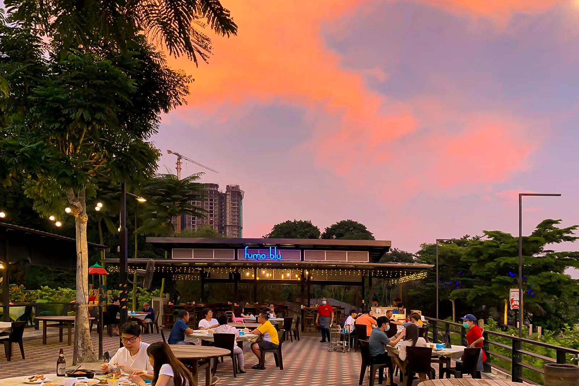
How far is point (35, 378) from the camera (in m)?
5.145
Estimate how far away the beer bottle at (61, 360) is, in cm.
535.5
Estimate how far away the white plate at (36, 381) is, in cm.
508.2
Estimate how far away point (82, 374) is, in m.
5.266
